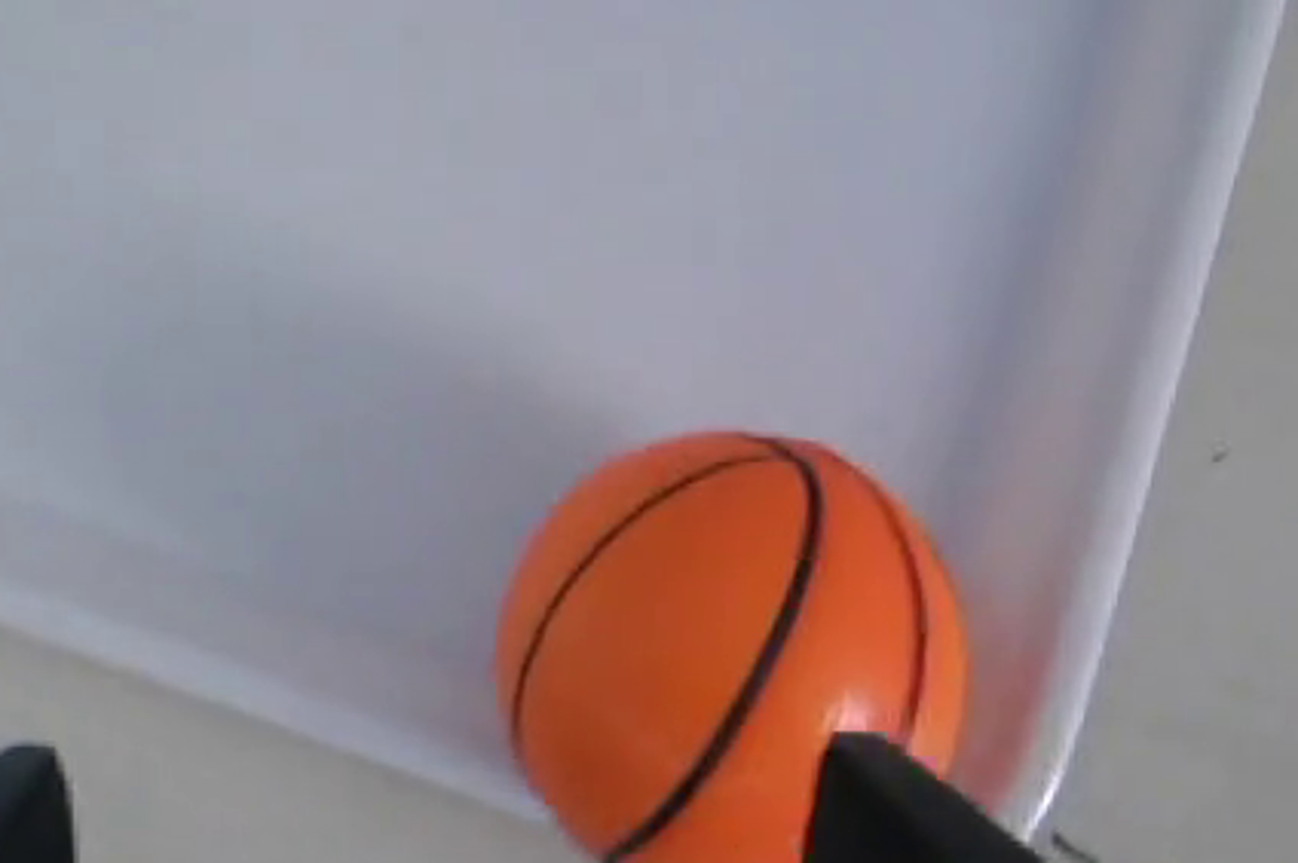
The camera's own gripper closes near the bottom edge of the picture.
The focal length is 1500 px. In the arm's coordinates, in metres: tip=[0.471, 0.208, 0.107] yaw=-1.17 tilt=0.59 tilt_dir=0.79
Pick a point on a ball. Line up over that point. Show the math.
Ball: at (730, 668)
Where the gripper would land: (548, 815)
Error right in the image ≈ 0.021 m
Error up in the image ≈ 0.016 m
Image right, in the arm's axes = (cos(yaw), sin(yaw)) = (cos(-1.17), sin(-1.17)) = (0.390, -0.921)
Image up, in the arm's axes = (-sin(yaw), cos(yaw)) = (0.921, 0.390)
Move = error right * image right + error up * image up = 0.021 * (0.390, -0.921) + 0.016 * (0.921, 0.390) = (0.023, -0.013) m
New position = tip + move = (0.471, 0.208) + (0.023, -0.013) = (0.494, 0.195) m
Distance to move = sqrt(0.023^2 + (-0.013)^2) = 0.026 m
Already lined up (within 0.02 m)? 0.026 >= 0.02, so no
